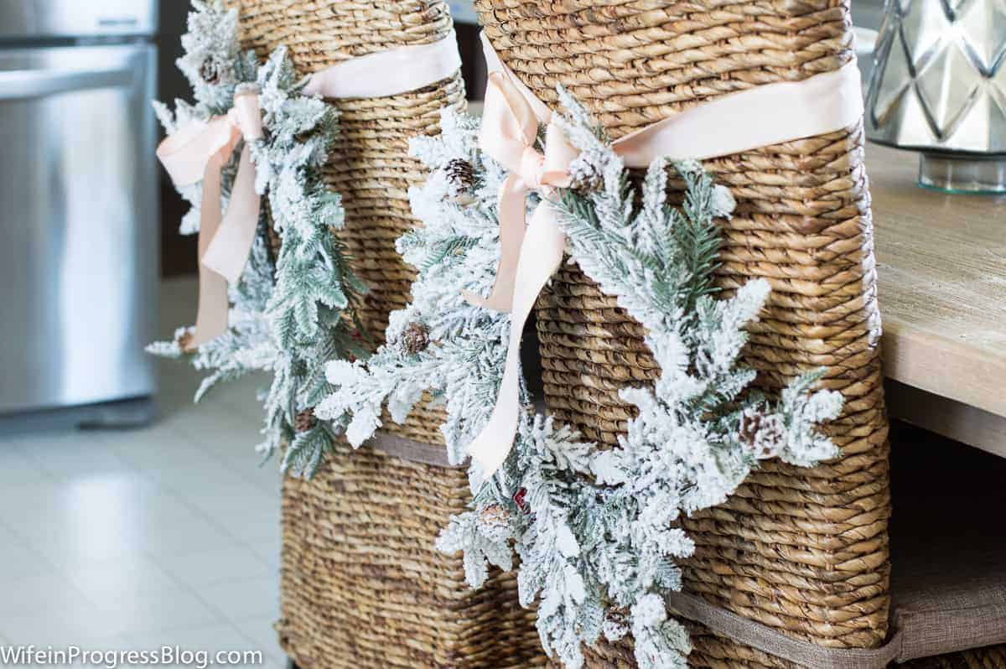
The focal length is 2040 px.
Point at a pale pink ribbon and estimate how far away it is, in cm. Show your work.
Position in the image: (638, 151)
Edges: (466, 296), (852, 60)
Size in pixels = sqrt((852 - 466)**2 + (296 - 60)**2) = 452 px
Physical size ~ 40.4 cm
Depth = focal length * physical size / size in pixels = 2040 * 40.4 / 452 = 182.3 cm
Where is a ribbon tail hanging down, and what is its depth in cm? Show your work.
Position in the image: (524, 301)
Edges: (486, 478), (548, 204)
Size in pixels = sqrt((548 - 486)**2 + (478 - 204)**2) = 281 px
Physical size ~ 25.4 cm
Depth = focal length * physical size / size in pixels = 2040 * 25.4 / 281 = 184.4 cm
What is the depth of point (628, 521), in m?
1.874
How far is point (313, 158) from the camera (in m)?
2.243
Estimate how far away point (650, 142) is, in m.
1.775
